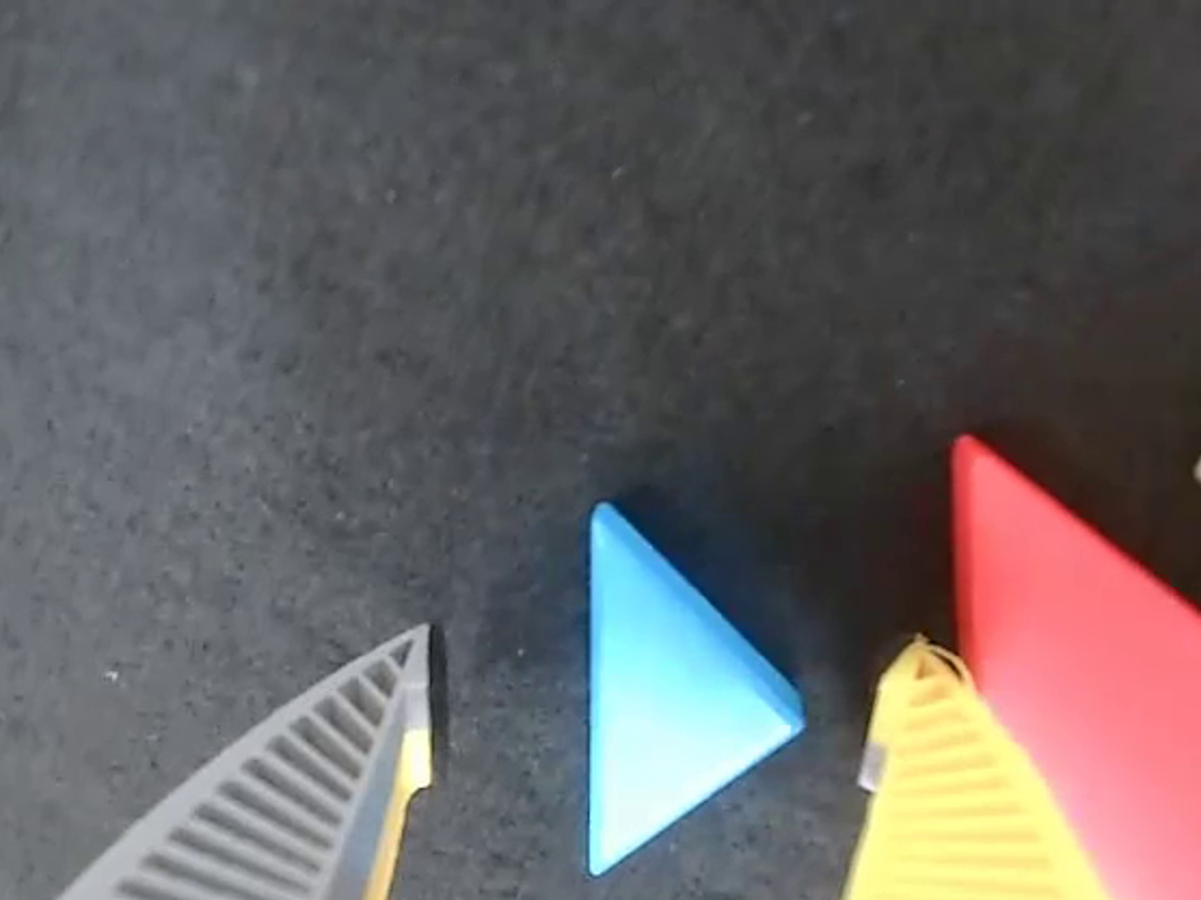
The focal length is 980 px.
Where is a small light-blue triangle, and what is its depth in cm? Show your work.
Location: (675, 689)
Edges: (588, 689), (795, 689)
Size in pixels = 795 - 588 = 207 px
Actual size ≈ 2.4 cm
Distance = focal length × actual size / size in pixels = 980 × 2.4 / 207 = 11.4 cm
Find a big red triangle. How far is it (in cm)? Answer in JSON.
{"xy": [1096, 689], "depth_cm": 10.2}
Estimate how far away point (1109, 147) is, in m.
0.09
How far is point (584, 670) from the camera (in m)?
0.12
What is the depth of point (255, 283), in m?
0.11
